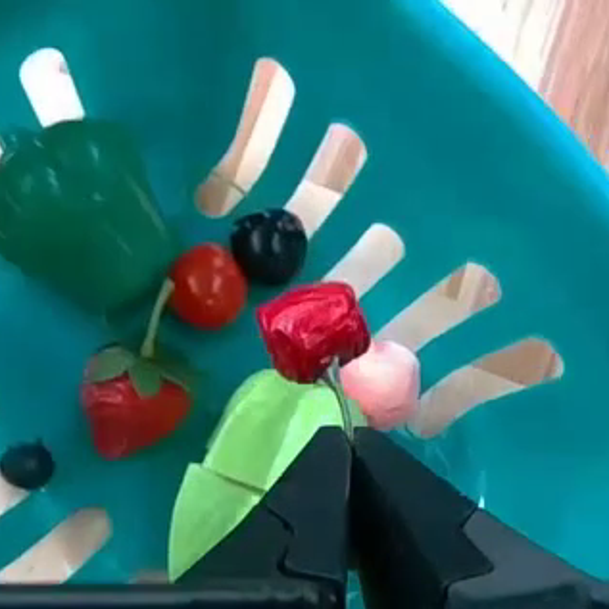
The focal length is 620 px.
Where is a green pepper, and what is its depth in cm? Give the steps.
Location: (70, 219)
Endpoints: (34, 133), (113, 310)
Size in the image = √((113 - 34)² + (310 - 133)²) = 194 px
Actual size ≈ 5.1 cm
Distance = focal length × actual size / size in the image = 620 × 5.1 / 194 = 16.3 cm
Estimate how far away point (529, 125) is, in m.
0.13
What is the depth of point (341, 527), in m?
0.07
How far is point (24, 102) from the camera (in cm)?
16.9
